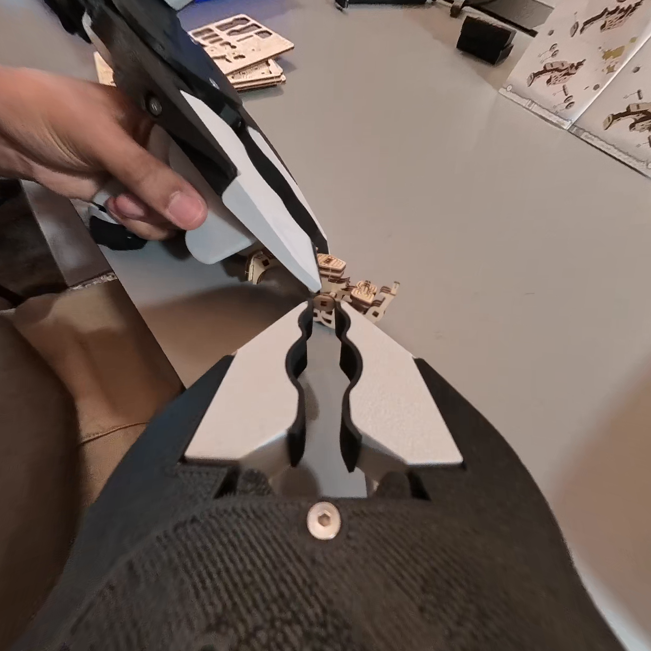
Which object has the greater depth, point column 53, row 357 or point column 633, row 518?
point column 53, row 357
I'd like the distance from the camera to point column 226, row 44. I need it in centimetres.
29.5 cm
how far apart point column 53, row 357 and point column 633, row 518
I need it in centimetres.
39.3 cm
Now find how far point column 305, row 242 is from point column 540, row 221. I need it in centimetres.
20.9 cm
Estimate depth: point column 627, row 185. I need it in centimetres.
25.5 cm
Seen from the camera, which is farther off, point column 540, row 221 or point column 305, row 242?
point column 540, row 221
